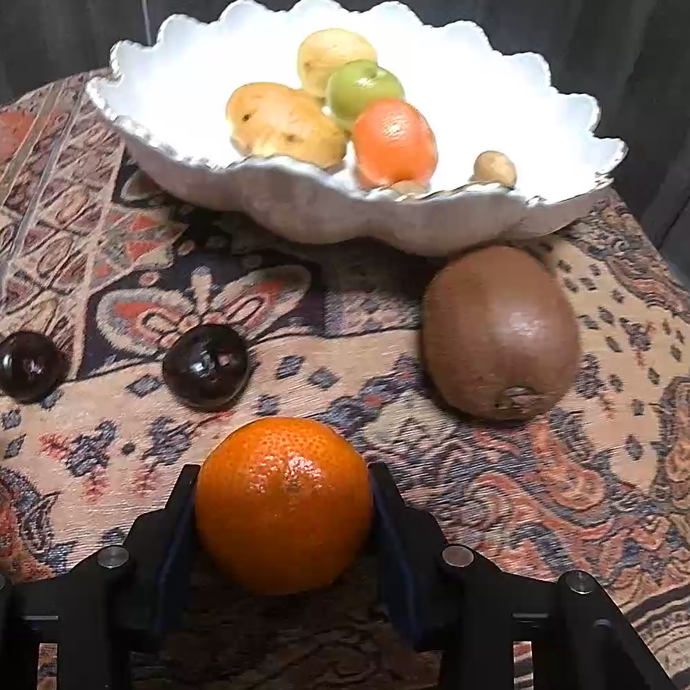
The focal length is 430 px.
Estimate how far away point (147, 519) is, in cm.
8.9
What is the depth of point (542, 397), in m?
0.12
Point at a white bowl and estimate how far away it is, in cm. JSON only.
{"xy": [166, 91], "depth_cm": 21.2}
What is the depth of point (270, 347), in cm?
15.7
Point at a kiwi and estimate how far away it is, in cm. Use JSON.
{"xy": [499, 336], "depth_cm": 11.4}
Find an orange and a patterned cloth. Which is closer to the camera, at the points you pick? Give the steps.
Orange: pixel (283, 493), depth ≈ 9.2 cm
Patterned cloth: pixel (27, 223), depth ≈ 20.0 cm
Compare the depths: 9.2 < 20.0
Closer: orange
